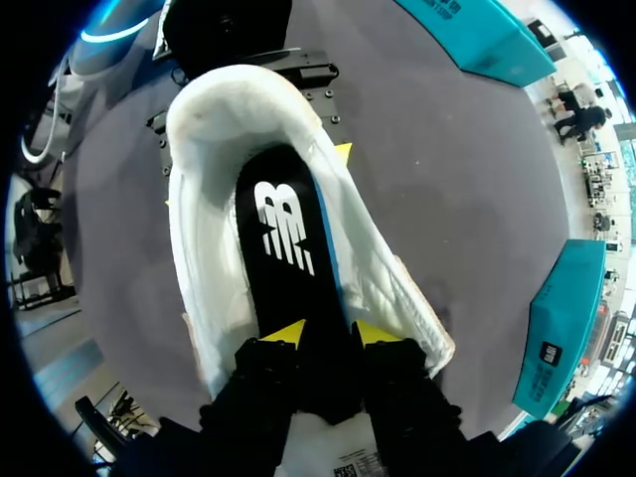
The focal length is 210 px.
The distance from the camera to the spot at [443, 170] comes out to 183 millimetres.
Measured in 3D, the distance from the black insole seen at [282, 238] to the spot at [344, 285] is 45 millimetres.
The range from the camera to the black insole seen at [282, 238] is 121 millimetres.
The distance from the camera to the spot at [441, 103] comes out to 181 millimetres.
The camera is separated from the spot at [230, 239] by 112 millimetres.
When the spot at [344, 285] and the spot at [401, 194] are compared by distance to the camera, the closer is the spot at [344, 285].
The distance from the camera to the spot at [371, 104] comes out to 166 millimetres.
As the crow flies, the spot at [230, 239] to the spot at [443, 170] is 201 millimetres.
